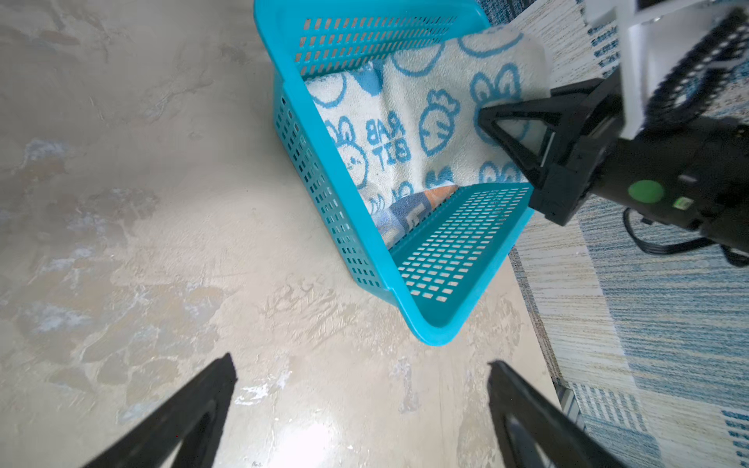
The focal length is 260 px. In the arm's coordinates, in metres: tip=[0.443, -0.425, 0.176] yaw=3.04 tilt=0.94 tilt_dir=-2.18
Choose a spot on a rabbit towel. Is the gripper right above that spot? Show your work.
Rabbit towel: at (399, 109)
Where the gripper would land: (252, 344)
Offset right in the image ≈ 0.099 m
Offset up in the image ≈ 0.209 m
Image right, in the arm's axes = (cos(yaw), sin(yaw)) = (cos(3.04), sin(3.04)) = (-0.995, 0.101)
Image up, in the arm's axes = (-sin(yaw), cos(yaw)) = (-0.101, -0.995)
Move = offset right · image right + offset up · image up = 0.099 · (-0.995, 0.101) + 0.209 · (-0.101, -0.995) = (-0.120, -0.198) m
New position = tip + move = (0.443, -0.425) + (-0.120, -0.198) = (0.323, -0.623) m
Length of the move = √((-0.120)² + (-0.198)²) = 0.232 m
Lined up (within 0.02 m)? 0.232 ≥ 0.02, so no
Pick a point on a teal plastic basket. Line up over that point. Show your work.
Teal plastic basket: at (433, 275)
Where the gripper would land: (252, 344)
Offset right in the image ≈ 0.142 m
Offset up in the image ≈ 0.055 m
Image right, in the arm's axes = (cos(yaw), sin(yaw)) = (cos(3.04), sin(3.04)) = (-0.995, 0.101)
Image up, in the arm's axes = (-sin(yaw), cos(yaw)) = (-0.101, -0.995)
Move = offset right · image right + offset up · image up = 0.142 · (-0.995, 0.101) + 0.055 · (-0.101, -0.995) = (-0.147, -0.040) m
New position = tip + move = (0.443, -0.425) + (-0.147, -0.040) = (0.296, -0.465) m
Length of the move = √((-0.147)² + (-0.040)²) = 0.152 m
Lined up to begin with (within 0.02 m)? 0.152 ≥ 0.02, so no
